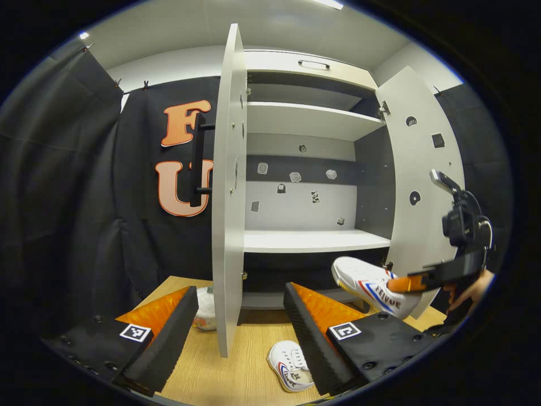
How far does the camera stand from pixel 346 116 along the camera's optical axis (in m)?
0.488

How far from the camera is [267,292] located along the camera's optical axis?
0.485 metres

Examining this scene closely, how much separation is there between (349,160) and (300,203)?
30.3cm

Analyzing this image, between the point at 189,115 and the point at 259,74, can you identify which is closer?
the point at 259,74

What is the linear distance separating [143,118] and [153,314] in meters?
1.141

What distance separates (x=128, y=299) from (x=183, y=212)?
27.41 inches

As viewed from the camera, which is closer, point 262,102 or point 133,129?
point 262,102

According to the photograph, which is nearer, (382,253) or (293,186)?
(382,253)

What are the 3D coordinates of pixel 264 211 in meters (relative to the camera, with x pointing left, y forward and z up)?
(0.022, 0.684, -0.038)

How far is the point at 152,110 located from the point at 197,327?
4.029 feet

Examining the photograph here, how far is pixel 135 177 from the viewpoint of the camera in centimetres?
74.4

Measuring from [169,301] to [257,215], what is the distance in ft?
1.914

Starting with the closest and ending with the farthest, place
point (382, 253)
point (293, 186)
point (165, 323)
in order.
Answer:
point (165, 323)
point (382, 253)
point (293, 186)

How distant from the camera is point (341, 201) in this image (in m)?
0.700

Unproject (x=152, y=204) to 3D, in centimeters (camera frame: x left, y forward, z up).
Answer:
(59.0, 76.6, -1.0)

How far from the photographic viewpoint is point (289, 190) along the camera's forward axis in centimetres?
69.3

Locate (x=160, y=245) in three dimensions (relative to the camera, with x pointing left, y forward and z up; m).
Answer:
(0.553, 0.774, -0.251)

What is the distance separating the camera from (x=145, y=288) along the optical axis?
734 mm

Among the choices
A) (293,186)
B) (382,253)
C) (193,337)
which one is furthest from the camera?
(293,186)

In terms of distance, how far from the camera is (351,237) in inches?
21.14

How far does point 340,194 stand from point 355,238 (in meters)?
0.246

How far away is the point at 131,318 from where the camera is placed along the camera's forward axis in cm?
6.2

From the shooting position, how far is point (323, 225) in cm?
70.1
